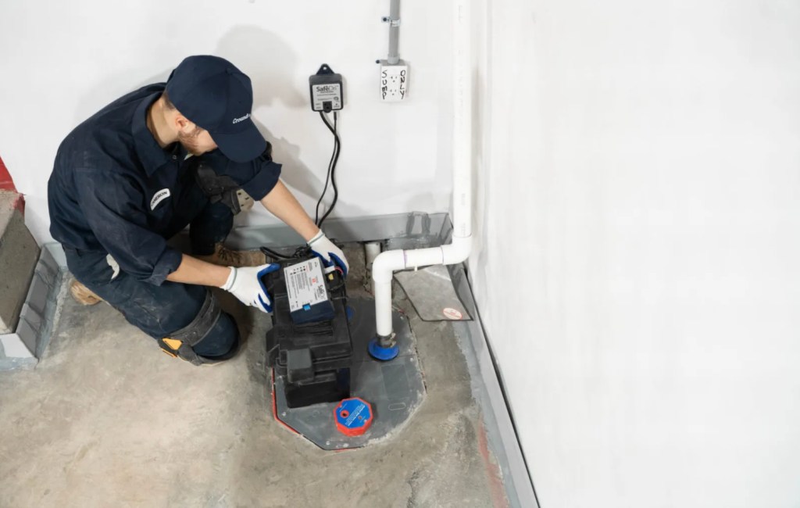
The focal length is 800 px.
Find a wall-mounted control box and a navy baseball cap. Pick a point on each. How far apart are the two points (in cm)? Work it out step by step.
Wall-mounted control box: pixel (326, 91), depth ~ 213.8 cm
Navy baseball cap: pixel (218, 104), depth ~ 179.7 cm
Offset across the image ~ 23.4 cm
Depth offset = 213.8 - 179.7 = 34.1 cm
Straight-line distance = sqrt(offset across the image**2 + depth offset**2) = sqrt(23.4**2 + 34.1**2) = 41.4 cm
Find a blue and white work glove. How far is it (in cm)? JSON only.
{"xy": [251, 285], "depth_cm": 210.9}
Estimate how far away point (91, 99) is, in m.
2.091
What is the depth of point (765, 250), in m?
1.120
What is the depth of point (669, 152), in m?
1.249
